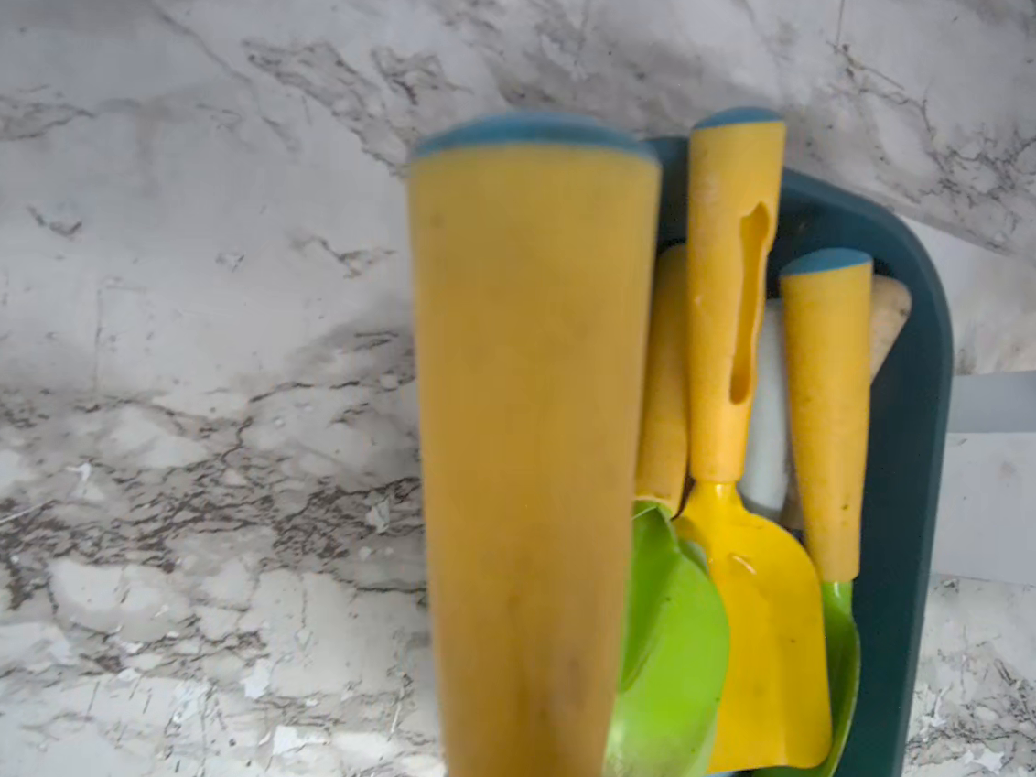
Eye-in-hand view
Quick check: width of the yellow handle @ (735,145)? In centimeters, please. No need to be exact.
I'd estimate 2 centimeters.
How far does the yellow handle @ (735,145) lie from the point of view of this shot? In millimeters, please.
166 millimeters.
